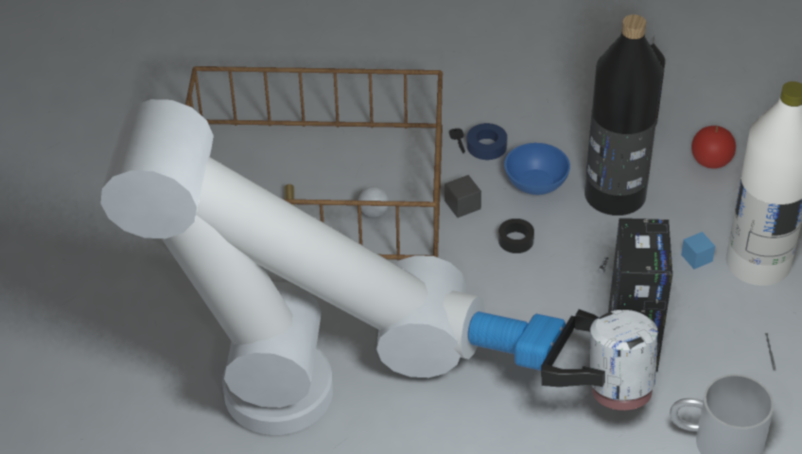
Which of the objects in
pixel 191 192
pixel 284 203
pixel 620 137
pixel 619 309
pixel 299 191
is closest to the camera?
pixel 191 192

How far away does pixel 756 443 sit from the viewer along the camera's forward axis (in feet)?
6.46

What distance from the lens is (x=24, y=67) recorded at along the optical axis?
254.7cm

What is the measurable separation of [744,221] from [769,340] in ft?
0.52

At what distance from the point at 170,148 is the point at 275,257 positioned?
0.20m

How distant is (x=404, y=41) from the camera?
8.462 feet

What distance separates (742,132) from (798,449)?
57.6 cm

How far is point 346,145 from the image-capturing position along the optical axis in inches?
95.03

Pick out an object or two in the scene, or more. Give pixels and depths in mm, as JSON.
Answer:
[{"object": "cube", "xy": [462, 196], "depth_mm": 2282}, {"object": "ball", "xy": [374, 196], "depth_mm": 2280}]

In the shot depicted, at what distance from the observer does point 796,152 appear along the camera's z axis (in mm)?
2040

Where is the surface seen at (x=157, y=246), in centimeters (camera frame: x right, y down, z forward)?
(-33.8, 2.7, 227.6)

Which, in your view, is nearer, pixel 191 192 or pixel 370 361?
pixel 191 192

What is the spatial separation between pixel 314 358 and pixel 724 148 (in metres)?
0.70

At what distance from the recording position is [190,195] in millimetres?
1764

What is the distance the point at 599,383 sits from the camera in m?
1.96

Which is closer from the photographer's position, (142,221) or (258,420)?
(142,221)

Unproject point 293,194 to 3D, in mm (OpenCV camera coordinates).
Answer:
(-152, -46, 2328)

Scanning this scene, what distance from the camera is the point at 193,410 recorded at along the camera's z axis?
2.08 m
